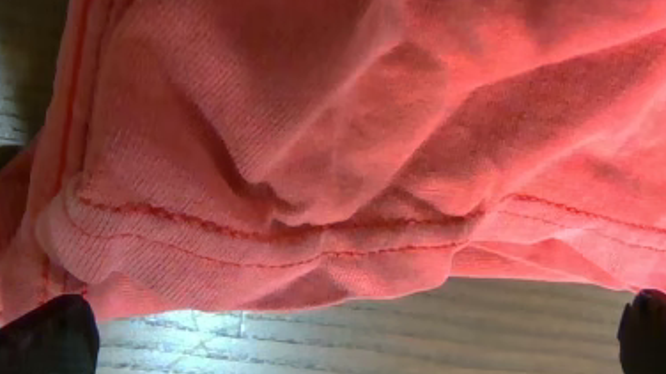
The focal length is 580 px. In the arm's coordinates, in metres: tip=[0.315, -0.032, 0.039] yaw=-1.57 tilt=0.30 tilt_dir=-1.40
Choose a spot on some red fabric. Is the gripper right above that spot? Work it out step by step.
Red fabric: at (487, 38)
Where the gripper would land: (317, 231)
Offset right in the image ~ 0.039 m
Offset up in the image ~ 0.037 m
Image right, in the arm's axes = (cos(yaw), sin(yaw)) = (cos(-1.57), sin(-1.57)) = (0.001, -1.000)
Image up, in the arm's axes = (-sin(yaw), cos(yaw)) = (1.000, 0.001)
Move = offset right * image right + offset up * image up = 0.039 * (0.001, -1.000) + 0.037 * (1.000, 0.001) = (0.037, -0.039) m
Goal = tip + move = (0.315, -0.032) + (0.037, -0.039) = (0.352, -0.071) m
Distance to move = sqrt(0.037**2 + (-0.039)**2) = 0.054 m
Lined up (within 0.02 m)? 0.054 >= 0.02, so no
